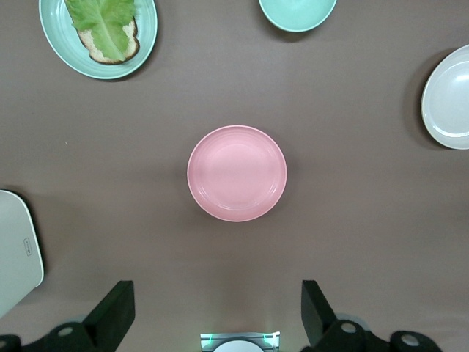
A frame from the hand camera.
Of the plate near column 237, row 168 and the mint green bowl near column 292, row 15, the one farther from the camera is the plate.
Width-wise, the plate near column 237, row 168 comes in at 19.7cm.
